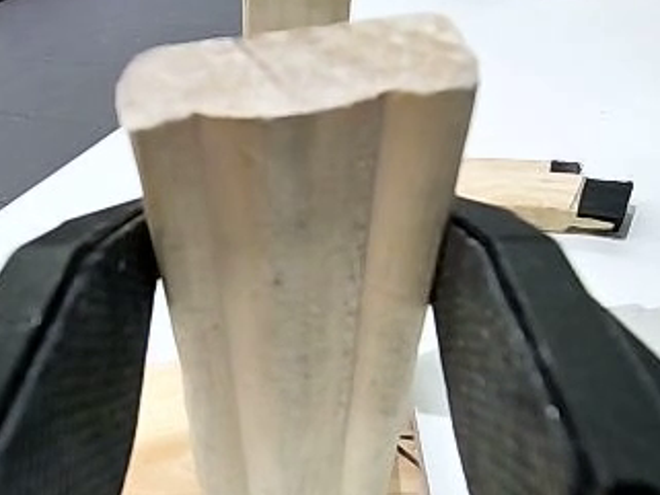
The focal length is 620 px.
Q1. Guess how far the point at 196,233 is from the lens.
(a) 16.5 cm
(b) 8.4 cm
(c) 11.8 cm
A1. b

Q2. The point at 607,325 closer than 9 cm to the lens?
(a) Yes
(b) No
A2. a

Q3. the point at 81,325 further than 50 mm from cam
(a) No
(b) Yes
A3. b

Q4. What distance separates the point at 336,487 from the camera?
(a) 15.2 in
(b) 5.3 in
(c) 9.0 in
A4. b

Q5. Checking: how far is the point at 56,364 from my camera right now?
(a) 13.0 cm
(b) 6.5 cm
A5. b

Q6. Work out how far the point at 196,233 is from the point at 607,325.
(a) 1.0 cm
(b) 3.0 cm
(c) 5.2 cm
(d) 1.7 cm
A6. c

